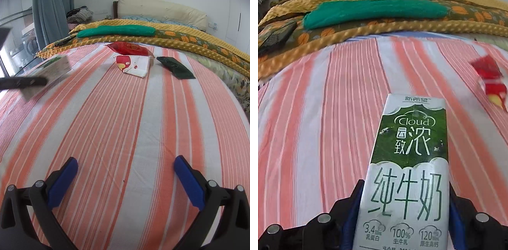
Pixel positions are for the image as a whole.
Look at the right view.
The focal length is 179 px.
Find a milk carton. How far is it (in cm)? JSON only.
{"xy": [409, 179], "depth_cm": 9.7}
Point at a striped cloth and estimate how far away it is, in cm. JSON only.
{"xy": [293, 133], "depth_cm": 17.1}
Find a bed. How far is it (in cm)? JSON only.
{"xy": [482, 15], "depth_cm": 41.5}
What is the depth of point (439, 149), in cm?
10.5
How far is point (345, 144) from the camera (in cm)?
16.7
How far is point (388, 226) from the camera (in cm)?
8.2
